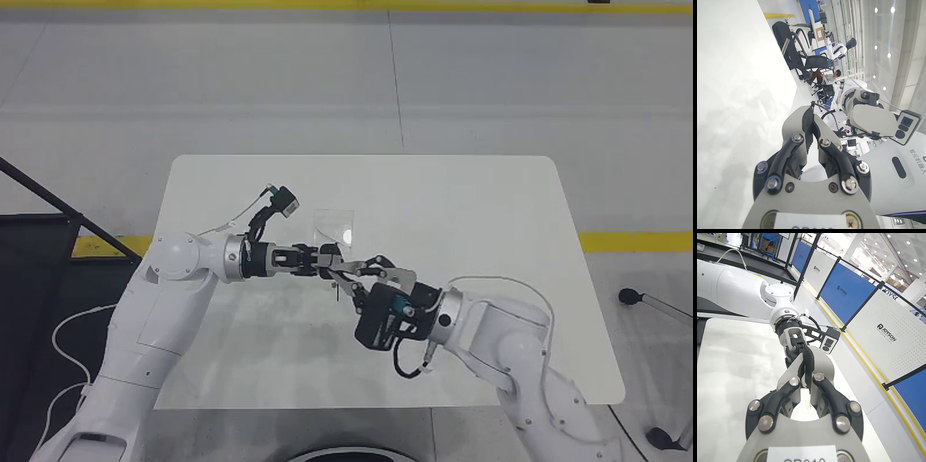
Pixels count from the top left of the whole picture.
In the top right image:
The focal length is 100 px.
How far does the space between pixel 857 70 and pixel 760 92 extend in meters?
6.77

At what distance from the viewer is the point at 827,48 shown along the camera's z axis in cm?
216.6

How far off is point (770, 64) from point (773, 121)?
25.2 centimetres

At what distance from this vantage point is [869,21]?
450.8 centimetres

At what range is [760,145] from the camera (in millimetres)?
301

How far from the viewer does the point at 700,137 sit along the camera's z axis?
17.2cm

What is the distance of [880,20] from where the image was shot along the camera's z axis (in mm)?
4195

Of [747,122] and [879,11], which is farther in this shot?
[879,11]

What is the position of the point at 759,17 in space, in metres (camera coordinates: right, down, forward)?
(-0.223, -0.413, 0.417)

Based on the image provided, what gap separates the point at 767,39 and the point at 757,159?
0.49 meters

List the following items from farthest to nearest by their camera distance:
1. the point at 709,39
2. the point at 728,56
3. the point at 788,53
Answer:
the point at 788,53
the point at 728,56
the point at 709,39

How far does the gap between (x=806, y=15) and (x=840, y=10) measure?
1617 millimetres

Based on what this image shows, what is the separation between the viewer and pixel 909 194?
266mm

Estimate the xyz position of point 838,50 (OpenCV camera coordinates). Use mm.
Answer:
(583, -1398, 2228)

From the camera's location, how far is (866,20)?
448.2 centimetres

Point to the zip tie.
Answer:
[812,104]

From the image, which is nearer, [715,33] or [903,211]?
[715,33]

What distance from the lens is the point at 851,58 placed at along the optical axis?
5.74 metres
